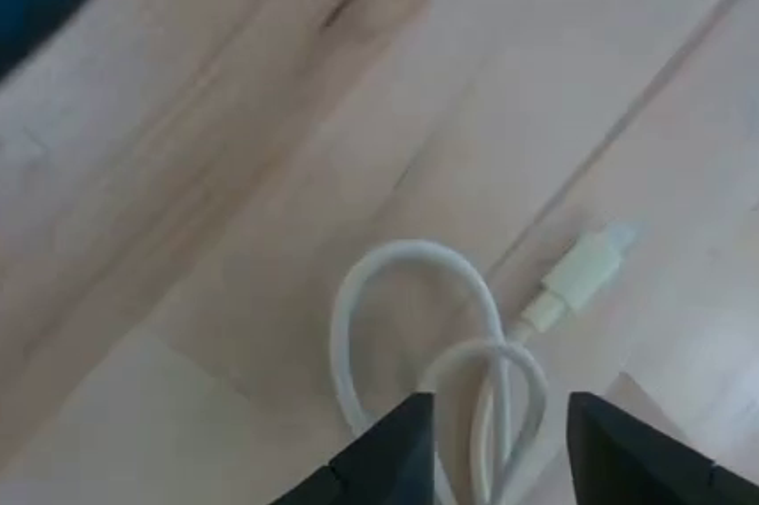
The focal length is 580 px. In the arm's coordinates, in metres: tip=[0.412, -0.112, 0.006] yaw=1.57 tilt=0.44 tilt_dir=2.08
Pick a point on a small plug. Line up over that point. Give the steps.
Small plug: at (589, 271)
Where the gripper would land: (481, 407)
Offset right in the image ≈ 0.027 m
Offset up in the image ≈ 0.028 m
Image right, in the arm's axes = (cos(yaw), sin(yaw)) = (cos(1.57), sin(1.57)) = (0.001, 1.000)
Image up, in the arm's axes = (-sin(yaw), cos(yaw)) = (-1.000, 0.001)
Move = offset right × image right + offset up × image up = 0.027 × (0.001, 1.000) + 0.028 × (-1.000, 0.001) = (-0.028, 0.027) m
New position = tip + move = (0.412, -0.112) + (-0.028, 0.027) = (0.384, -0.085) m
Length of the move = √((-0.028)² + 0.027²) = 0.039 m
Lined up to begin with (within 0.02 m)? 0.039 ≥ 0.02, so no
